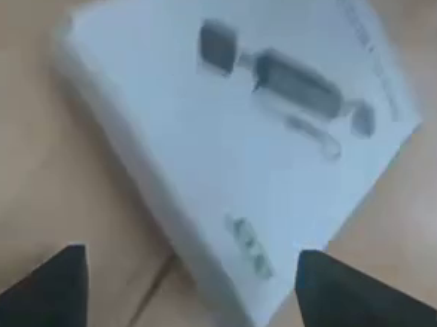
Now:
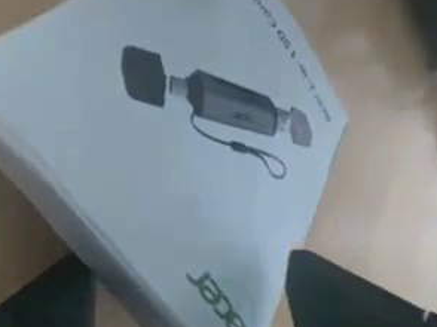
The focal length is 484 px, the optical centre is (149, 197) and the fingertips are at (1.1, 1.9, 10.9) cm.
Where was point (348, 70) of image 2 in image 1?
[436, 44]
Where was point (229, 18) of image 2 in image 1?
[314, 12]
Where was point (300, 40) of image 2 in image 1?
[380, 36]
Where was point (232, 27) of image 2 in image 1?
[315, 19]
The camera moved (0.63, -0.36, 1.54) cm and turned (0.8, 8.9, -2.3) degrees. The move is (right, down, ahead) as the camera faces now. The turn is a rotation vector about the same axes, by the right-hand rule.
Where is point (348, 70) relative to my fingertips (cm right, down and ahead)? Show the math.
Same point in image 1: (436, 44)
Lens distortion: small
Without the rotation = (436, 44) rotated by (-0.8, -8.9, 2.3) degrees = (347, 72)
Disparity in y = 72 - 70 = 2 px, too small to triangulate
Depth: about 21.9 cm
Right of the camera = (x - centre x) * depth / focal length = (348 - 149) * 21.9 / 484 = 9.0 cm
Down from the camera = (y - centre y) * depth / focal length = (70 - 197) * 21.9 / 484 = -5.7 cm
Offset = (right, down, depth) - fingertips = (9.0, -5.7, 21.9) - (1.1, 1.9, 10.9) = (7.9, -7.6, 11.0) cm
Between the fingers? no
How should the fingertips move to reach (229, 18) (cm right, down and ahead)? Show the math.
Same point in image 1: (314, 12)
Lens distortion: small, but there's too little parallax to triangulate reliably
Depth: about 13.3 cm
Right of the camera = (x - centre x) * depth / focal length = (229 - 149) * 13.3 / 484 = 2.2 cm
Down from the camera = (y - centre y) * depth / focal length = (18 - 197) * 13.3 / 484 = -4.9 cm
Offset = (right, down, depth) - fingertips = (2.2, -4.9, 13.3) - (1.1, 1.9, 10.9) = (1.1, -6.8, 2.4) cm
Between the fingers? no
